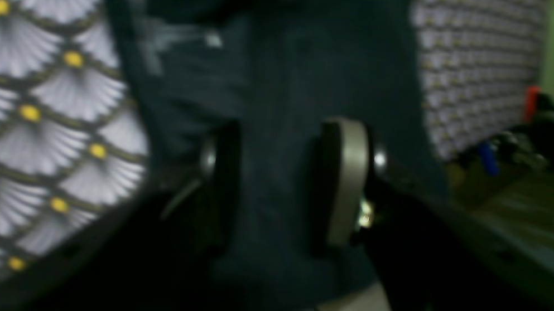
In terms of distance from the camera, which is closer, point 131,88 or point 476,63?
point 131,88

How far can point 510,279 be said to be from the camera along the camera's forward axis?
0.052 m

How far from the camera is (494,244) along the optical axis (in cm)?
6.1

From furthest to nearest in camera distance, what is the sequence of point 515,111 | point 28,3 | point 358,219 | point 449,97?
1. point 515,111
2. point 449,97
3. point 28,3
4. point 358,219

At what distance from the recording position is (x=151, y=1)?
5.46 inches

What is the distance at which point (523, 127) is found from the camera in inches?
19.38

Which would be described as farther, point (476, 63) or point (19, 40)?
point (476, 63)

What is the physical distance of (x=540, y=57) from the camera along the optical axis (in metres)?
0.479

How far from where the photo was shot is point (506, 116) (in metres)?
0.441

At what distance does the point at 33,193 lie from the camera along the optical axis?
0.129m

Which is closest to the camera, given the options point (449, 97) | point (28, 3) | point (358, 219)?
point (358, 219)

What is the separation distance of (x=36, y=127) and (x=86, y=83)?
0.087 ft

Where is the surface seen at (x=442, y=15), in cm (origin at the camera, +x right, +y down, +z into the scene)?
(16.4, -13.9, 29.7)

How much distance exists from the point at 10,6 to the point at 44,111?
40 millimetres

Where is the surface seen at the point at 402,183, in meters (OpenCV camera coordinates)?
(0.036, 0.008, 0.085)

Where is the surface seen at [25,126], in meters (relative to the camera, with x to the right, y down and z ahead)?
(-0.102, -0.012, 0.124)

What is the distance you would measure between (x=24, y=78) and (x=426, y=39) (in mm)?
306

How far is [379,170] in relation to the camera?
3.60 inches

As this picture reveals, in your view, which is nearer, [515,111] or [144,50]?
[144,50]

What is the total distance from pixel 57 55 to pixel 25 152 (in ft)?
0.138

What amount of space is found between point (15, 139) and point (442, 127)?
35.8cm

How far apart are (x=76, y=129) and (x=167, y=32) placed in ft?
0.191

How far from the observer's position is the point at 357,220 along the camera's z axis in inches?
3.85
